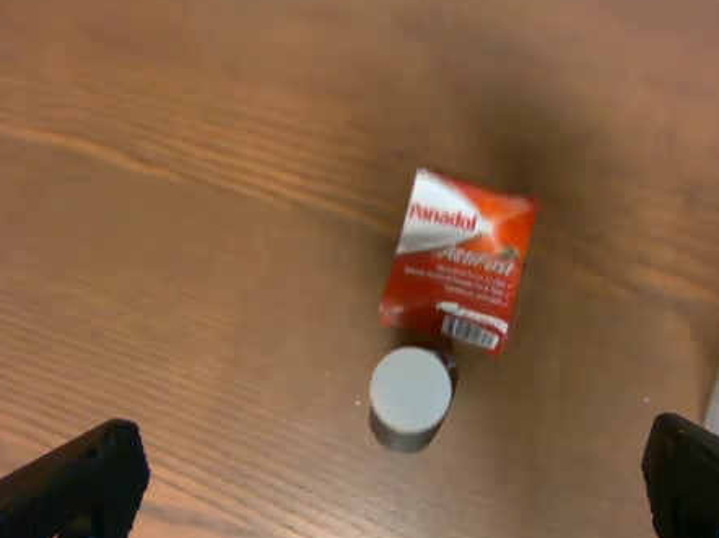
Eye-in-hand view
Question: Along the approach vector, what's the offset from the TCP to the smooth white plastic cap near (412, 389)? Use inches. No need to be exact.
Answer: Close to 3 in.

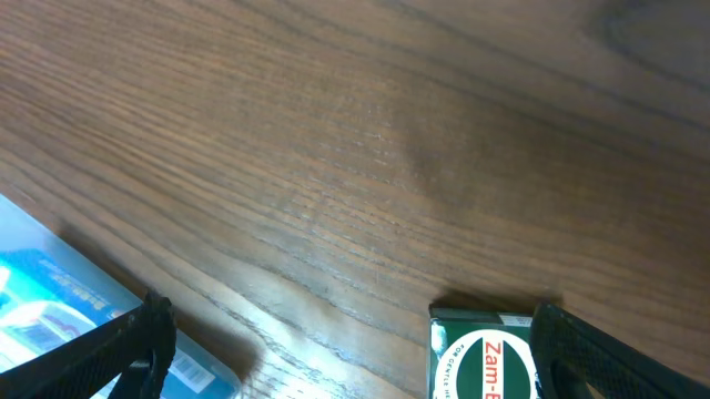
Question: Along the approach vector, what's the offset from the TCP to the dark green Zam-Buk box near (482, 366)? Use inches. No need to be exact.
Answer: Close to 2 in.

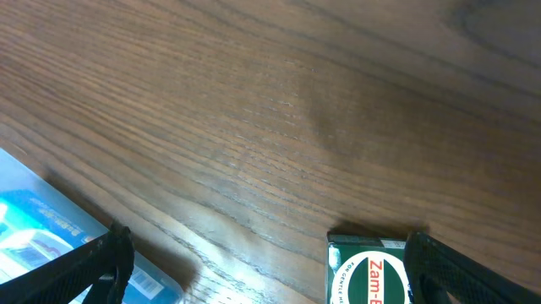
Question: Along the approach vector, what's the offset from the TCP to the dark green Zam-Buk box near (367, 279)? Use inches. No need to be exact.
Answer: Close to 2 in.

